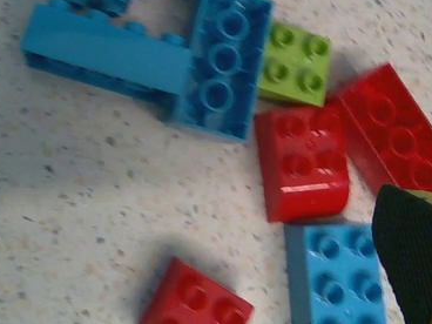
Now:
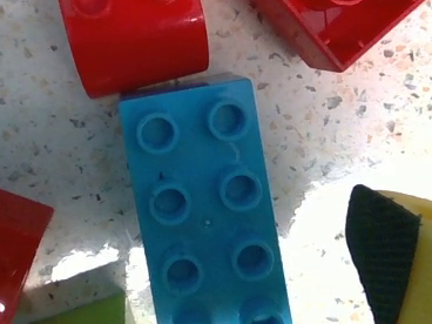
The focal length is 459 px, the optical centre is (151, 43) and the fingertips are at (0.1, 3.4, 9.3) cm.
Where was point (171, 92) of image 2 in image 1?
[335, 225]
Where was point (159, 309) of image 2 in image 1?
out of view
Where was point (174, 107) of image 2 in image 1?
[337, 234]
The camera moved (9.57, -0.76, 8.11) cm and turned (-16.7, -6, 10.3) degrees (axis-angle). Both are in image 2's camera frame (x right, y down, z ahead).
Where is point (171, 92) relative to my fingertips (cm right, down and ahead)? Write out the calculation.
In image 1: (335, 225)
Lens distortion: small
With the camera's turn undone = (335, 225) rotated by (16.7, 6, -10.3) degrees = (398, 50)
Shift in x = 398 − 171 = 227 px
Pixels from centre = 398 − 151 = 247 px
Depth = (focal length × move right − pixels from centre × move ahead) ÷ shift = (459 × 9.57 − 247 × 8.11) ÷ 227 = (4392.63 − 2003.17) ÷ 227 = 2389.46 ÷ 227 = 10.5 cm
Right of the camera = (x − centre x) × depth ÷ focal length = (171 − 151) × 10.5 ÷ 459 = 0.5 cm
Down from the camera = (y − centre y) × depth ÷ focal length = (92 − 43) × 10.5 ÷ 459 = 1.1 cm
Offset = (right, down, depth) − fingertips = (0.5, 1.1, 10.5) − (0.1, 3.4, 9.3) = (0.4, -2.3, 1.2) cm
Is that point where the fingertips would close? no
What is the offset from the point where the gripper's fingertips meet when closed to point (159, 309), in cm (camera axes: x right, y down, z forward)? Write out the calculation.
In image 1: out of view, so can't triangulate
Estimated depth ≈ 10.4 cm
Right of the camera = (x − centre x) × depth ÷ focal length = (159 − 151) × 10.4 ÷ 459 = 0.2 cm
Down from the camera = (y − centre y) × depth ÷ focal length = (309 − 43) × 10.4 ÷ 459 = 6.0 cm
Offset = (right, down, depth) − fingertips = (0.2, 6.0, 10.4) − (0.1, 3.4, 9.3) = (0.1, 2.6, 1.1) cm
Is that point where the fingertips would close? no
